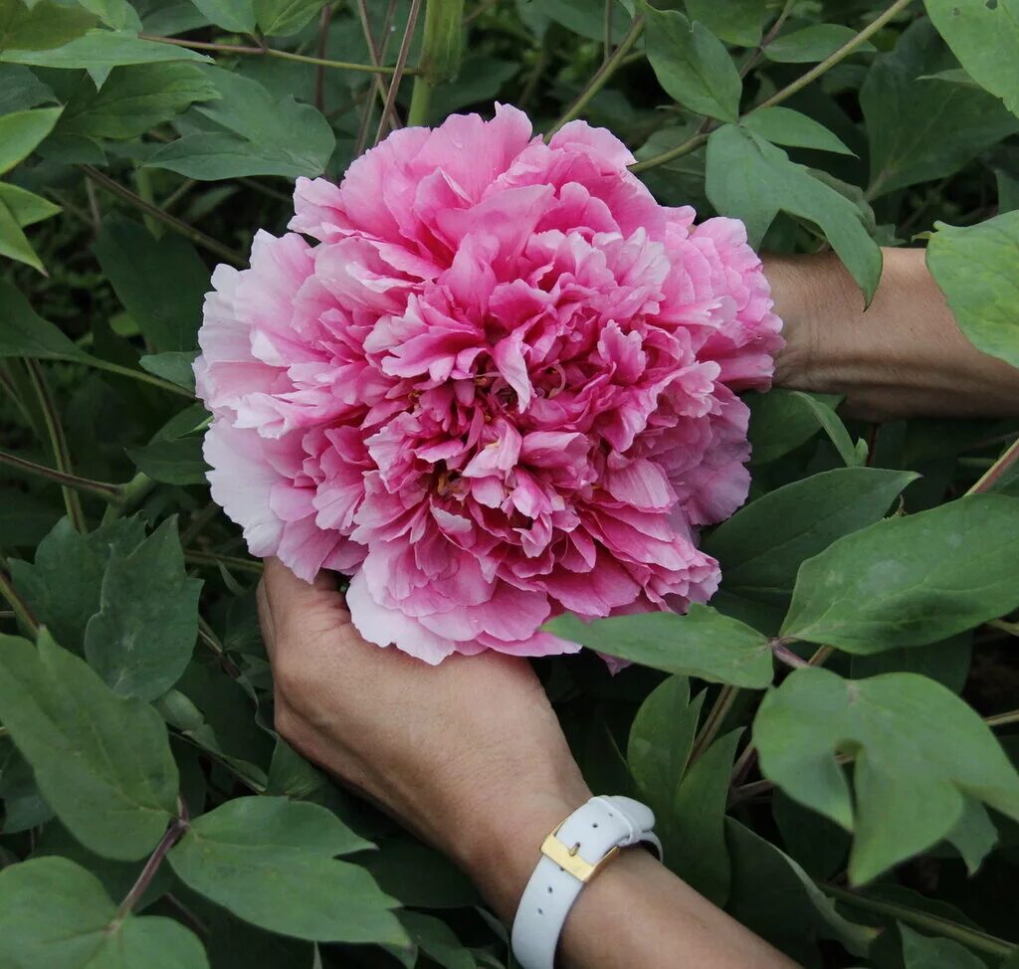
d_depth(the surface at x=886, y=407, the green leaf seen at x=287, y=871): 21.8 centimetres
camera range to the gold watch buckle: 62.3 centimetres
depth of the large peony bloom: 63.7 centimetres
